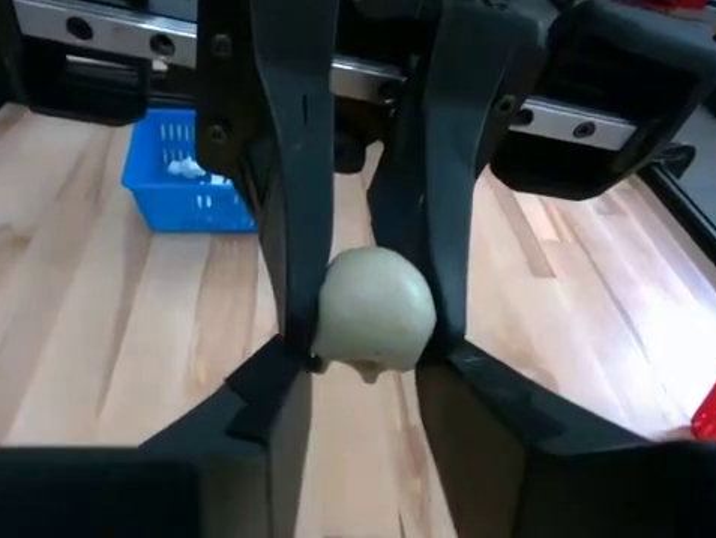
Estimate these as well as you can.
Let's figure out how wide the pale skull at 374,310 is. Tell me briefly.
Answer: About 2 cm, judging by the image.
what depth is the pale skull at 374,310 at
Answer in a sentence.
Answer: The pale skull at 374,310 sits about 8 cm away.
